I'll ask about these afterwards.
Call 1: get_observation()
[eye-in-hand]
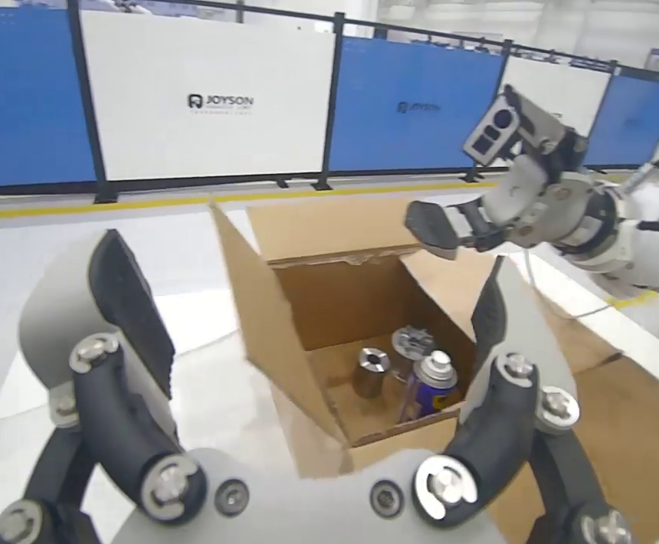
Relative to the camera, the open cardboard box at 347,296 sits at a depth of 52 cm.
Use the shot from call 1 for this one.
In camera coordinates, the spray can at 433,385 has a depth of 39 cm.
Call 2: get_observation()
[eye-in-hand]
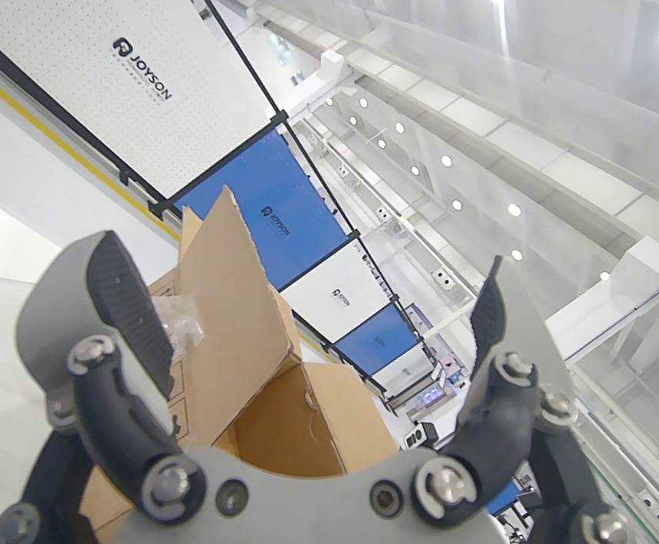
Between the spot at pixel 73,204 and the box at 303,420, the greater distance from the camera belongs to the spot at pixel 73,204.
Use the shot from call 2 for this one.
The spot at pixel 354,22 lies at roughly 775 cm from the camera.
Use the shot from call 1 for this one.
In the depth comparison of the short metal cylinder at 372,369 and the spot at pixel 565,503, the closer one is the spot at pixel 565,503.
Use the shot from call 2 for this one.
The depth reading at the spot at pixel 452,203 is 827 cm.
